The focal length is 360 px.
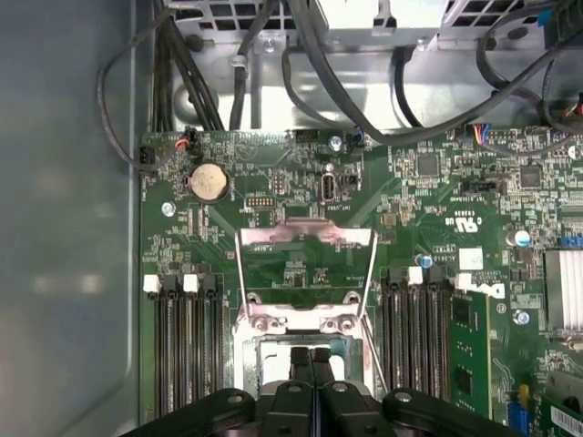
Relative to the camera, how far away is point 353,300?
0.198 metres

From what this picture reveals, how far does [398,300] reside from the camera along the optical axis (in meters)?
0.196

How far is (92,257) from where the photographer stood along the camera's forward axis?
160 mm

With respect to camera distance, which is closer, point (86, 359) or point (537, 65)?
point (86, 359)

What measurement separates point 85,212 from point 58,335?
5.1cm

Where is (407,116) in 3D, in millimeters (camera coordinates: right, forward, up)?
(69, 209, 61)

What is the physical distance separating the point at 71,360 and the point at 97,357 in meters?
0.020

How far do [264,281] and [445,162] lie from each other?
0.399ft

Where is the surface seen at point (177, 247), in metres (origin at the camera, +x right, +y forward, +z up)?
(-0.062, 0.201, -0.014)

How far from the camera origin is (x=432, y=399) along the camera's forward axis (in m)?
0.105

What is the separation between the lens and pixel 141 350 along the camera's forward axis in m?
0.197

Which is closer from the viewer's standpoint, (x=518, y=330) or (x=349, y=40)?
(x=349, y=40)

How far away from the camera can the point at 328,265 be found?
0.656 ft

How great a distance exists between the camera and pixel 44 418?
12.7 cm

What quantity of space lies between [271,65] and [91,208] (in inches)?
5.26

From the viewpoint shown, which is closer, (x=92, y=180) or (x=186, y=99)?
(x=92, y=180)

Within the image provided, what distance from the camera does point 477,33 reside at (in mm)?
218

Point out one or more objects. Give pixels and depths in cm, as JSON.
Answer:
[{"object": "cover", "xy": [305, 225], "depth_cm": 19.9}]
